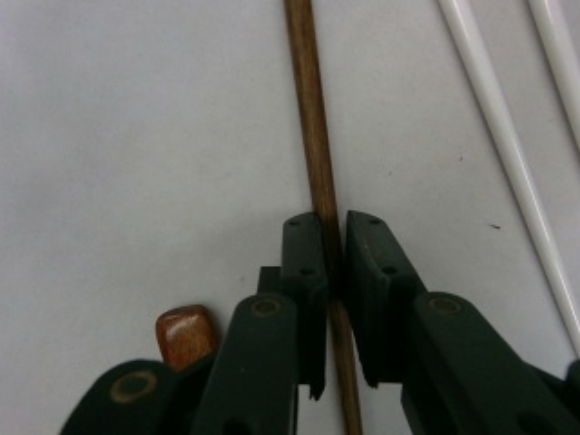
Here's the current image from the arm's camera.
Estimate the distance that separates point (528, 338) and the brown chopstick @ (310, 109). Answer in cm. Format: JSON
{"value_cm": 9.4}
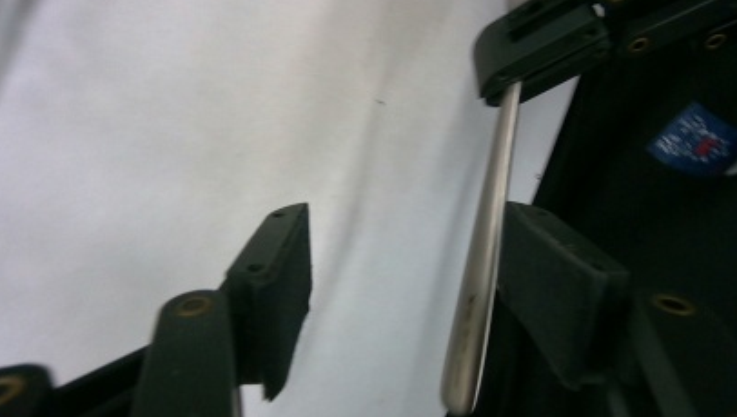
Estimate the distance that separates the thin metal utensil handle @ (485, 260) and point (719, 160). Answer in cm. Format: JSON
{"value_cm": 19.4}
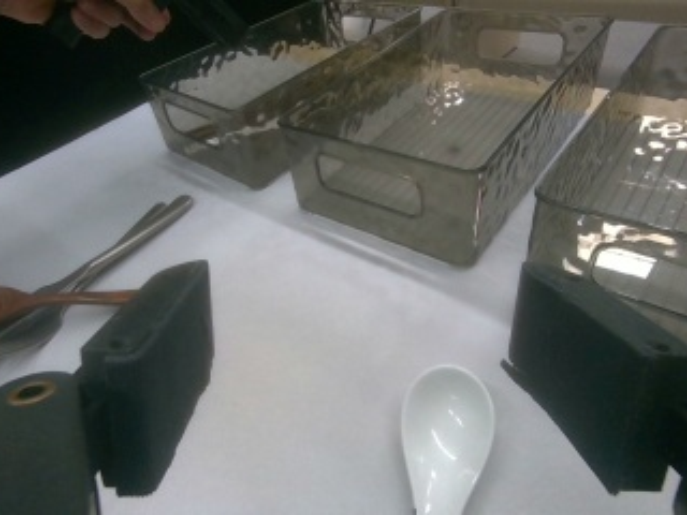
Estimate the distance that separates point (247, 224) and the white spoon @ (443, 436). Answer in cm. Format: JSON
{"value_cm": 22.5}
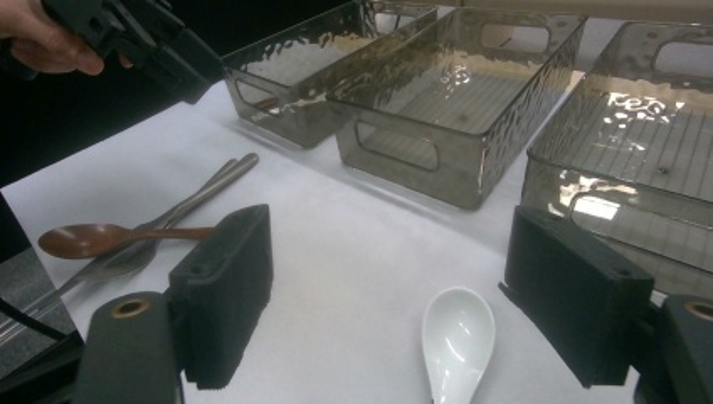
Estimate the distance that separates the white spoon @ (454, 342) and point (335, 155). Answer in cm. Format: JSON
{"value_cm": 23.5}
